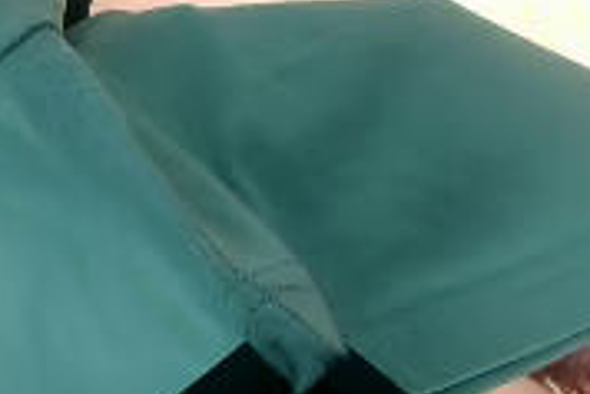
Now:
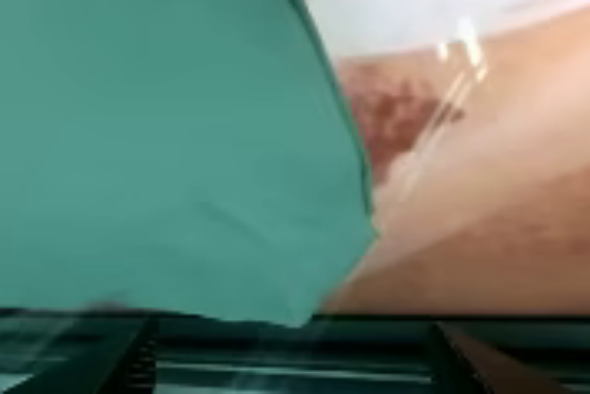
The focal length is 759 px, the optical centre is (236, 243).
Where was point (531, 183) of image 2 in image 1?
out of view
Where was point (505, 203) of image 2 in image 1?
out of view
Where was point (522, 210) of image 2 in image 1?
out of view
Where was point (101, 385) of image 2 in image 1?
on the gripper
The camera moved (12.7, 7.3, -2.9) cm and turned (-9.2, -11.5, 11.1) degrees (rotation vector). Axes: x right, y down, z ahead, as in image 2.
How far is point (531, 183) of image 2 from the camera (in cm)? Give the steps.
Same point in image 1: out of view, so can't triangulate
Estimated depth ≈ 26.3 cm
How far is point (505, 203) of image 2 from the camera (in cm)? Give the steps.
Same point in image 1: out of view, so can't triangulate
Estimated depth ≈ 27.1 cm
